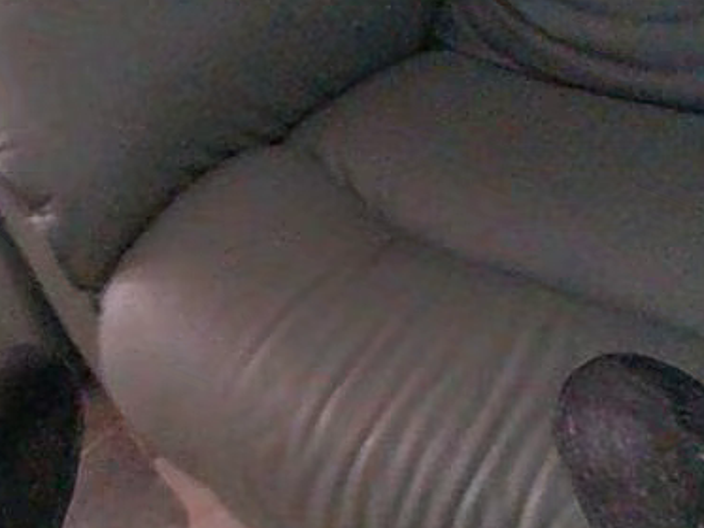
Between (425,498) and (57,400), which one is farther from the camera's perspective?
(425,498)

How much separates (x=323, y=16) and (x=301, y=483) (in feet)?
1.449

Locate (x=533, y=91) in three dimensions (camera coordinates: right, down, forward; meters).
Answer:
(0.170, -0.161, 0.766)

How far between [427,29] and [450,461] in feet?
1.811

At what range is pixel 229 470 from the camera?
0.532 meters

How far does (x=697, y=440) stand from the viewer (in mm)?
76

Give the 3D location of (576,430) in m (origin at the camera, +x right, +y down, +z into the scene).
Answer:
(0.028, 0.021, 0.096)

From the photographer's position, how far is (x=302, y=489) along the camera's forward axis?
49.2cm

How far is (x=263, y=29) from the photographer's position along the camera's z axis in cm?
68.1

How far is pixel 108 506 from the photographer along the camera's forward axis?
92.0 centimetres

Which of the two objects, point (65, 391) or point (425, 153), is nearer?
point (65, 391)

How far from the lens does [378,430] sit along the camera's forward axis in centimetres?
46.5

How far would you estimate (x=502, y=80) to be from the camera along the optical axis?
788mm

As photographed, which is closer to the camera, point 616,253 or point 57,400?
point 57,400

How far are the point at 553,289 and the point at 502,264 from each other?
0.140 feet

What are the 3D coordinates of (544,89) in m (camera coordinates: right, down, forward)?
(0.181, -0.163, 0.768)

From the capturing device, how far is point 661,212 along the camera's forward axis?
60.8cm

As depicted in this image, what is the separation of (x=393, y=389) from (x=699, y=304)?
221 mm

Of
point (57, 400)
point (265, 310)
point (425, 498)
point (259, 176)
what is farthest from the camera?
point (259, 176)

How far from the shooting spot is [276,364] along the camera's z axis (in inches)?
19.73

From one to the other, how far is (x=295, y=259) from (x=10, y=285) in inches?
17.07

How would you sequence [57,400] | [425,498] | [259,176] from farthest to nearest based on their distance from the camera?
[259,176] > [425,498] > [57,400]

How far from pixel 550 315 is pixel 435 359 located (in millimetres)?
87
